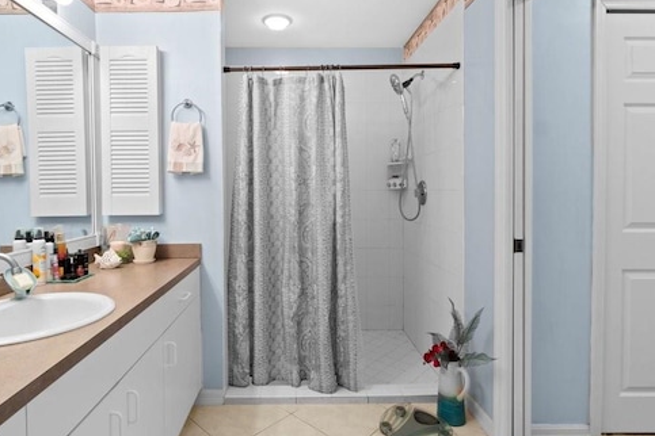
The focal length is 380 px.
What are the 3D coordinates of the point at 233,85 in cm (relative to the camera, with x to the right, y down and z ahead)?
(-78, -110, 303)

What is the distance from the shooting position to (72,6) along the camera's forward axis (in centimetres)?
174

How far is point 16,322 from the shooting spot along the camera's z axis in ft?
3.93

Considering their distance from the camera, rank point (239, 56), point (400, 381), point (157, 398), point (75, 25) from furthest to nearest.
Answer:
point (239, 56), point (400, 381), point (75, 25), point (157, 398)

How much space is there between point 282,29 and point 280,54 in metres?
0.47

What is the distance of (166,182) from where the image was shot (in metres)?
2.05

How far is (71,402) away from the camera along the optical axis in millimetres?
864

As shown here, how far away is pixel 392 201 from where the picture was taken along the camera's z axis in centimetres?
337

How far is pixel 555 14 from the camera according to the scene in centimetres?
180

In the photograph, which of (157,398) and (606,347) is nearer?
(157,398)

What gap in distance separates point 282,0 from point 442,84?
3.80ft

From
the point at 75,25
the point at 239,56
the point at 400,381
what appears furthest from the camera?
the point at 239,56

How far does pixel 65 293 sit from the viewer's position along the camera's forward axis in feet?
4.34

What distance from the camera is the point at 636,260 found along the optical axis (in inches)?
76.9

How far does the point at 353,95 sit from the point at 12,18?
242 cm

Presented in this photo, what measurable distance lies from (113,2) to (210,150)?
1.00 m

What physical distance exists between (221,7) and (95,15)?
27.7 inches

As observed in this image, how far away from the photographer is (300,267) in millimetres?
2293

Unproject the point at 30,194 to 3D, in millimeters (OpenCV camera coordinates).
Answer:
(-1264, -101, 1508)

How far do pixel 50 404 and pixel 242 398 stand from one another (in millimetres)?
1514

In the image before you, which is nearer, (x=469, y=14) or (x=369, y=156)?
(x=469, y=14)

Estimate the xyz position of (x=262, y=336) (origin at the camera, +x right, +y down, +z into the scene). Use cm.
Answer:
(-40, 70, 228)

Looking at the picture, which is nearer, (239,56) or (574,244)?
(574,244)
